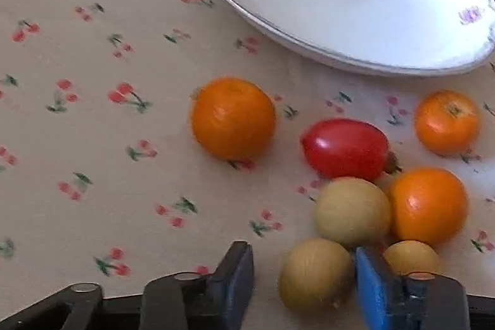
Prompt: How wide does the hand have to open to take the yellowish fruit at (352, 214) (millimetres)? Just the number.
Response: 30

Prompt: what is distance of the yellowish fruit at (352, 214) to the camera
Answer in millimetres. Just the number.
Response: 176

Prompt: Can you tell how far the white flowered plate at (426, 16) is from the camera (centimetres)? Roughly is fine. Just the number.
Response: 29

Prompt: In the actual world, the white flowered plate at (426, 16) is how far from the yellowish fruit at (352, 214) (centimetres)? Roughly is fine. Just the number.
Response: 17

